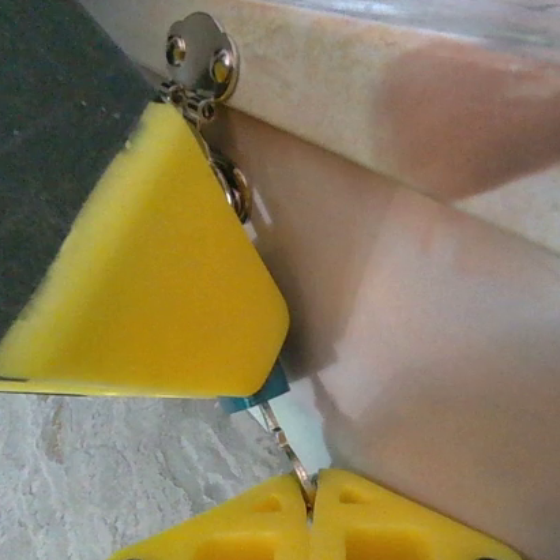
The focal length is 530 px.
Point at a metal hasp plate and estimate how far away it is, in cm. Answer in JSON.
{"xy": [199, 51], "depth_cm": 8.1}
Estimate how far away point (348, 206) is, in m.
0.073
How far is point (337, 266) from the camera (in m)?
0.078
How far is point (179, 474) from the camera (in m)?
0.208
